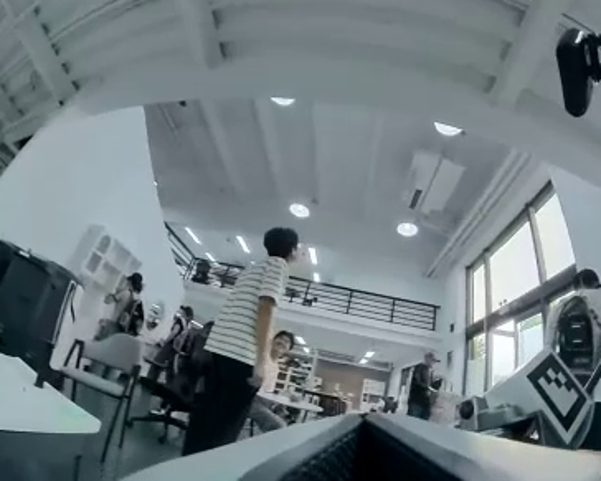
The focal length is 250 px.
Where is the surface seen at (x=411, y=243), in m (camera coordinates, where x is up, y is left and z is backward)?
(-0.018, -3.196, -6.763)

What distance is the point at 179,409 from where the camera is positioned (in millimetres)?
1874

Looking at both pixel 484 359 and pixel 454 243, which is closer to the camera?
pixel 484 359

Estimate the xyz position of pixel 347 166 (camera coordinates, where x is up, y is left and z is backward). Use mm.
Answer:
(1830, -1091, -6024)

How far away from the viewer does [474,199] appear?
4.893m

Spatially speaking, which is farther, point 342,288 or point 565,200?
point 342,288

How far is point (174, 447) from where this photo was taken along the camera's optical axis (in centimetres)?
157.8

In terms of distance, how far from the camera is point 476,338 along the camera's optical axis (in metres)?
4.285

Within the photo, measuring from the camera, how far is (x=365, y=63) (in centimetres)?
143.0

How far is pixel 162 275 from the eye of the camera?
458.1 cm

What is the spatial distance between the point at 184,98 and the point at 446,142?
4.617 metres

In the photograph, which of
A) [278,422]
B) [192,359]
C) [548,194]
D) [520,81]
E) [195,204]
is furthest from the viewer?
[195,204]

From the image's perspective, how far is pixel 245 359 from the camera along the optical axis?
1.274 meters

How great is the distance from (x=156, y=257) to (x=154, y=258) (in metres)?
0.046

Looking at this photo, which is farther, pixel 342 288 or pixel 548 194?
pixel 342 288

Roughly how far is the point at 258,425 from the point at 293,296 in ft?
17.654

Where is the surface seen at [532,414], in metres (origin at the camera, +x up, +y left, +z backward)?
(-0.112, -0.152, -0.093)

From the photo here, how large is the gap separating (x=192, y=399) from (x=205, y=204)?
7.304 m

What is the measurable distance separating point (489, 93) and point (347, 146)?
456.9 cm

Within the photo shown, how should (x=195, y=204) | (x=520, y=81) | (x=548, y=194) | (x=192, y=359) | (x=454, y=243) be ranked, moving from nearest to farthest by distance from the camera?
(x=520, y=81) → (x=192, y=359) → (x=548, y=194) → (x=454, y=243) → (x=195, y=204)

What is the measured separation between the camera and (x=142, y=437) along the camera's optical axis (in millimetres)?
1572

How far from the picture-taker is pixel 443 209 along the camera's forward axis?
17.208 ft

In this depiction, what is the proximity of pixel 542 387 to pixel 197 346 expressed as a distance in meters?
2.373
